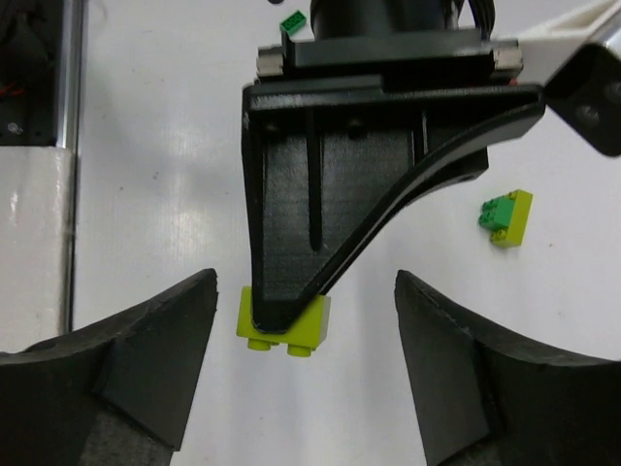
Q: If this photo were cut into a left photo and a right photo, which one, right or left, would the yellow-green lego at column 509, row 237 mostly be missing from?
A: left
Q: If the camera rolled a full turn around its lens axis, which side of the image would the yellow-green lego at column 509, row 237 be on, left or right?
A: right
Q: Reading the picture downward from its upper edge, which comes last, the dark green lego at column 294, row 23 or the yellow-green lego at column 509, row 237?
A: the yellow-green lego
